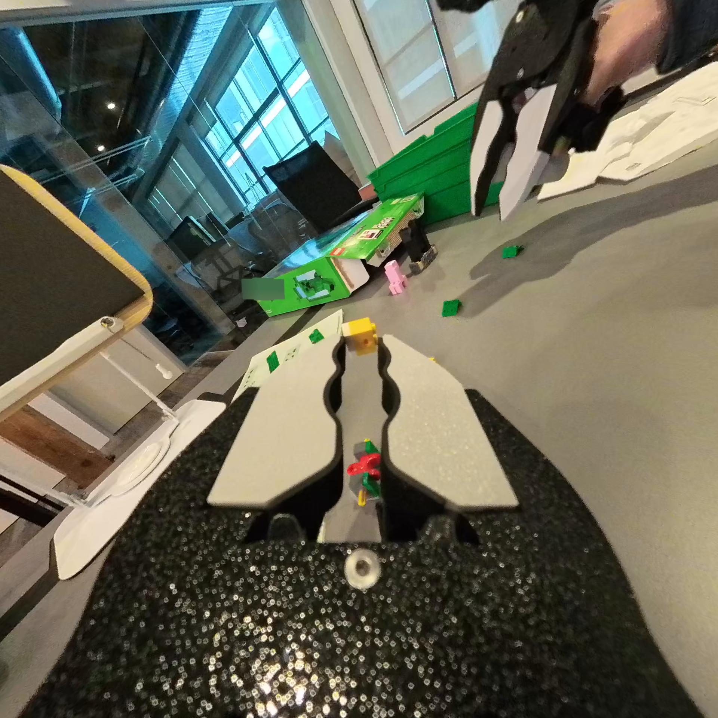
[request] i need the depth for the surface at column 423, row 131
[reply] 374.6 centimeters, roughly.
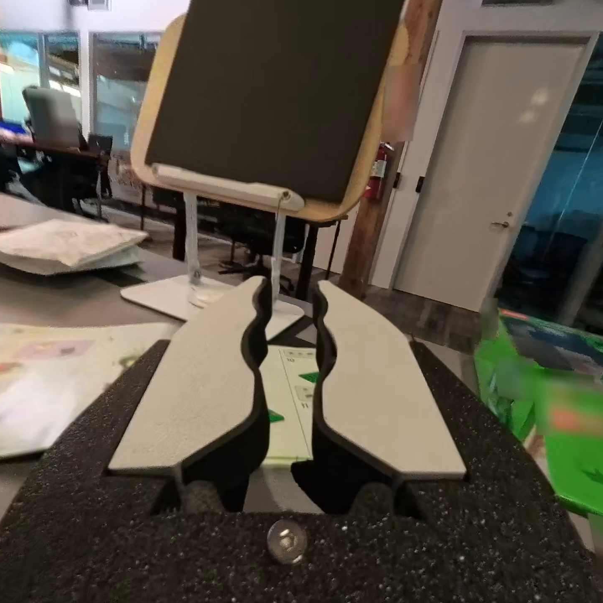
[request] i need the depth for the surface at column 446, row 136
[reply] 335.5 centimeters, roughly.
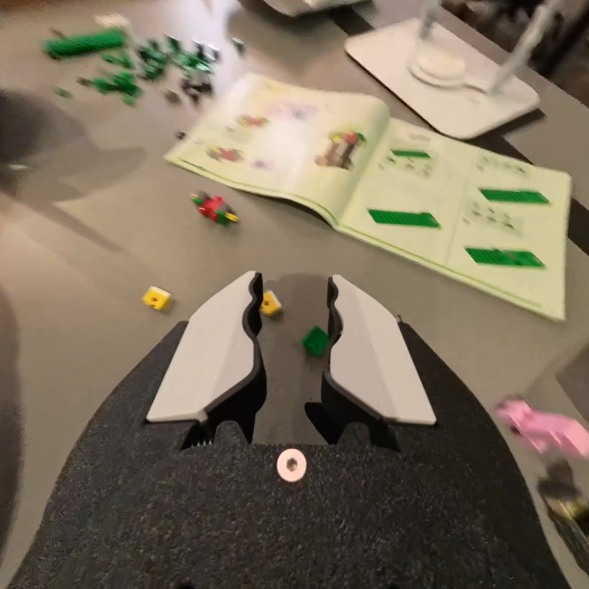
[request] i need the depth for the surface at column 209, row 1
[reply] 38.3 centimeters, roughly.
